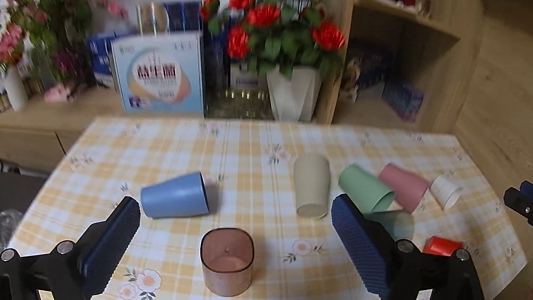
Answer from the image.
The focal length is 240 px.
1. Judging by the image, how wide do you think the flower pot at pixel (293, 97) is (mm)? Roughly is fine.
134
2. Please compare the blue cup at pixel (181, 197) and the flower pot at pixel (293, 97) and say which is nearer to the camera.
blue cup
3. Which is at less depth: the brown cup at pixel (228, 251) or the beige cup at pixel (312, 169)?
brown cup
